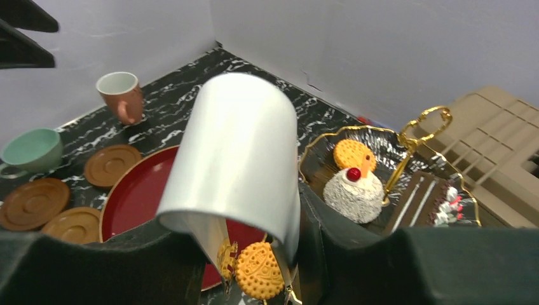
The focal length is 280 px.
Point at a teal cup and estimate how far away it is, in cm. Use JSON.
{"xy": [32, 149], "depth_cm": 54.3}
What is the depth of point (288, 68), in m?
0.813
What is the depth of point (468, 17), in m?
0.491
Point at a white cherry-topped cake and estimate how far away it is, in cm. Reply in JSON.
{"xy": [353, 190], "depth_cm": 24.9}
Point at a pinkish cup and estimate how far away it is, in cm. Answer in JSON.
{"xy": [122, 95], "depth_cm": 57.1}
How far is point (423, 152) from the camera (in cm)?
29.5
